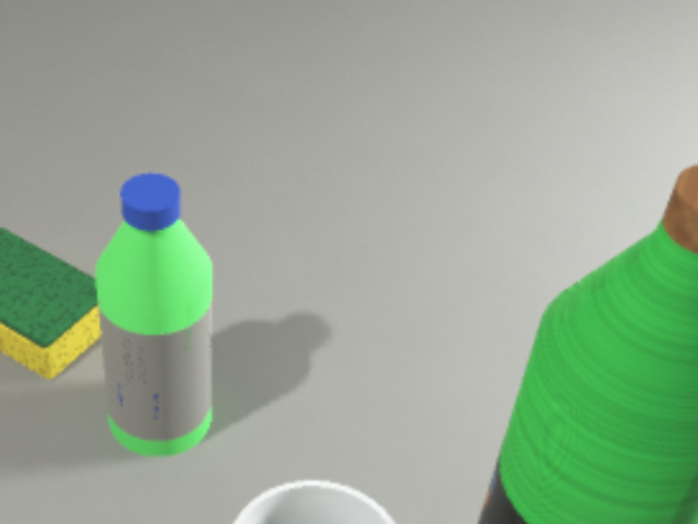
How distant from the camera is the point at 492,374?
750 mm

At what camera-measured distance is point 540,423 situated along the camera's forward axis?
44.8 centimetres

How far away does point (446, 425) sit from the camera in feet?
2.345

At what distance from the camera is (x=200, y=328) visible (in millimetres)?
622

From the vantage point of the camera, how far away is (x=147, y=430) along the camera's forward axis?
65.8 centimetres

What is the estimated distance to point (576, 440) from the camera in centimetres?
43.3

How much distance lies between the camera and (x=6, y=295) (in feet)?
2.340
